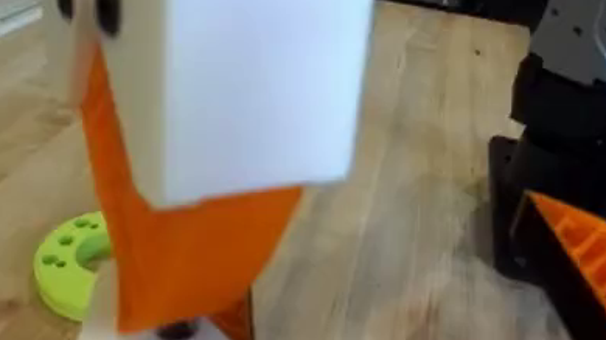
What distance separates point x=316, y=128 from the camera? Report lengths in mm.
98 mm
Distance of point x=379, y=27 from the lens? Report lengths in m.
0.828 m
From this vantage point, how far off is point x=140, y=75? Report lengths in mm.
88 mm
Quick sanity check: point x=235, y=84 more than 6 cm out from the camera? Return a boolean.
true
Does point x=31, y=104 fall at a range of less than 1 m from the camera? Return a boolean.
true
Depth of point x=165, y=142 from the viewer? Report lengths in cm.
8.6 cm
